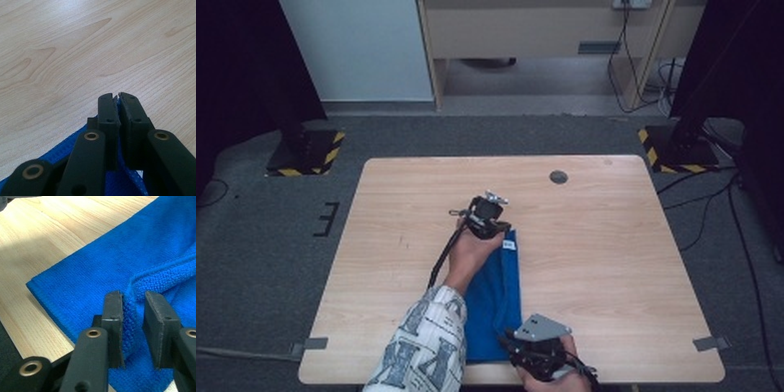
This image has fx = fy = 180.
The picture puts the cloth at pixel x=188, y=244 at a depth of 17.2 centimeters.
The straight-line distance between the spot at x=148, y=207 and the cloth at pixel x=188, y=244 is 7.4 centimeters.
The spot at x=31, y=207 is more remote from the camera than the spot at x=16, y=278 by 8.5 centimeters.
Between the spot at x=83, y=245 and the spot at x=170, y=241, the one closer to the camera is the spot at x=170, y=241.
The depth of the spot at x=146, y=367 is 9.5 centimeters.
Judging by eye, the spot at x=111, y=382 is 9.3 centimeters from the camera.
